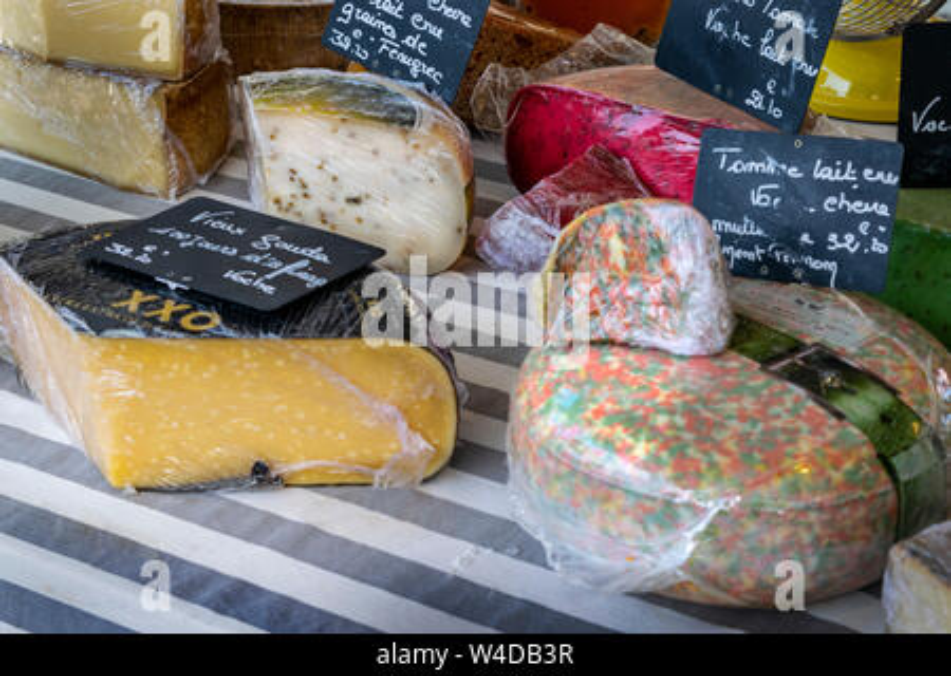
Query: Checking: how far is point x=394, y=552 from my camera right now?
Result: 91.3cm
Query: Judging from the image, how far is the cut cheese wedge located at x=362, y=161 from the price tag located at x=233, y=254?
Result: 17.4cm
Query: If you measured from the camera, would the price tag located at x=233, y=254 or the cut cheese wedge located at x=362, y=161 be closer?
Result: The price tag
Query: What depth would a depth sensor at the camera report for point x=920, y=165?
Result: 101.5cm
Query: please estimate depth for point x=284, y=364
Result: 90.7cm
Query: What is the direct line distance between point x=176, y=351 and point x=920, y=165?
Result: 42.0cm
